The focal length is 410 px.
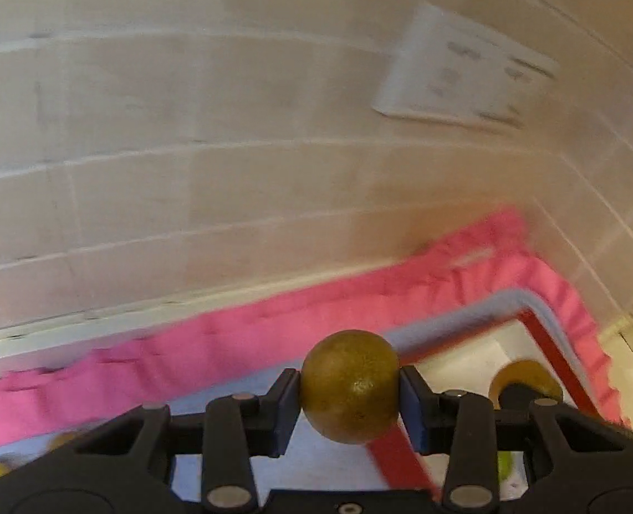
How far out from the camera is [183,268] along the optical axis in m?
0.31

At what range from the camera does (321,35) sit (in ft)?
0.68

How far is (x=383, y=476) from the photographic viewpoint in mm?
299

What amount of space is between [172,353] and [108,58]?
234 millimetres

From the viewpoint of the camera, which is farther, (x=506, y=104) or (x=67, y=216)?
(x=506, y=104)

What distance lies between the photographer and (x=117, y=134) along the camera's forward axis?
0.20 metres

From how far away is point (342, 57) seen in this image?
0.22m

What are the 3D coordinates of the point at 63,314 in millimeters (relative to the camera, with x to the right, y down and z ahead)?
(-201, 42, 283)

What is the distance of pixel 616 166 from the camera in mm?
370

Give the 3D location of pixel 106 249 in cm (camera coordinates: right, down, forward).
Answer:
(-14.4, -0.6, 25.9)

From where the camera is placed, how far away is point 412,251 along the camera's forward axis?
44.9cm

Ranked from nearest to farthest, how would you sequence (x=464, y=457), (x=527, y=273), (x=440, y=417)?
(x=464, y=457) → (x=440, y=417) → (x=527, y=273)

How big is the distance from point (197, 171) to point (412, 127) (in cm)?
15.8

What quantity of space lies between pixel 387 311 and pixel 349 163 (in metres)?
0.17

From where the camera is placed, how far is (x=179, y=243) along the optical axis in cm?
28.9

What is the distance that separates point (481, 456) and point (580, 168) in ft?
1.53

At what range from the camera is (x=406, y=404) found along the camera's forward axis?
0.12 meters

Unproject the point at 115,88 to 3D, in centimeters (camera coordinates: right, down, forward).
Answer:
(-10.2, -8.5, 17.9)

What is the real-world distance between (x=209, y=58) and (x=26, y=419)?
0.941ft

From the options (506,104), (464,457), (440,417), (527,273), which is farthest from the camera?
(527,273)

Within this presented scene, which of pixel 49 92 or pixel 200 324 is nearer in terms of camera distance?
pixel 49 92

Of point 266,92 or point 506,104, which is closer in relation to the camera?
point 266,92

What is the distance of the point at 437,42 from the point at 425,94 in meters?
0.04
